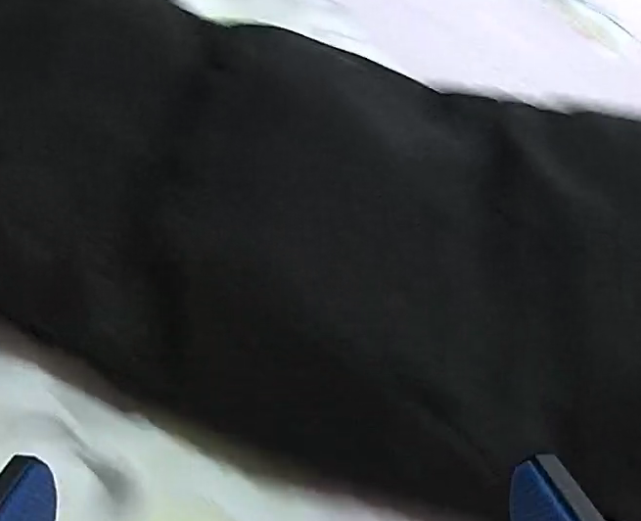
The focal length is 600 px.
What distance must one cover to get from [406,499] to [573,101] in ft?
0.543

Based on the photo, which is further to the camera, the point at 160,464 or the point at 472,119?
the point at 472,119

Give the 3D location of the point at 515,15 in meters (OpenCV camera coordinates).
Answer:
(0.085, -0.107, 0.239)

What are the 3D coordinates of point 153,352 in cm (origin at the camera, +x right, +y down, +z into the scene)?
(-3.1, 1.7, 11.0)

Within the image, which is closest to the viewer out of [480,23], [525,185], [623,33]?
[525,185]

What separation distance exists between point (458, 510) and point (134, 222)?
3.38 inches

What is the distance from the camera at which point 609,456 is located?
0.108m

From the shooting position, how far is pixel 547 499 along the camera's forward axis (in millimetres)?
89

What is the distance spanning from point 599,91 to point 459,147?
0.129m

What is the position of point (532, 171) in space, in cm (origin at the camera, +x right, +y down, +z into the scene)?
(4.8, -2.0, 12.9)

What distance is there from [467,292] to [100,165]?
7.8 cm

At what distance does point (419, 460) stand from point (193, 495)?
4.3cm

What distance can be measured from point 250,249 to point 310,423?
3.4 centimetres

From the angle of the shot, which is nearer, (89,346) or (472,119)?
(89,346)

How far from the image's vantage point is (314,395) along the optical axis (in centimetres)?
10.9

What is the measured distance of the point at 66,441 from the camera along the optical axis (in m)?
0.106

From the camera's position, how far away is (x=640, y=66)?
0.819 ft

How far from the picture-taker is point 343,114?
12.6cm

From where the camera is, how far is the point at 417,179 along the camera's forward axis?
0.124m

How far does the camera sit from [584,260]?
12.0cm

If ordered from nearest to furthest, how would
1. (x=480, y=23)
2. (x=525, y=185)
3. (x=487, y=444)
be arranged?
(x=487, y=444)
(x=525, y=185)
(x=480, y=23)

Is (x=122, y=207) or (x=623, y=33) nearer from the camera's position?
(x=122, y=207)

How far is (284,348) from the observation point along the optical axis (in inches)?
4.26
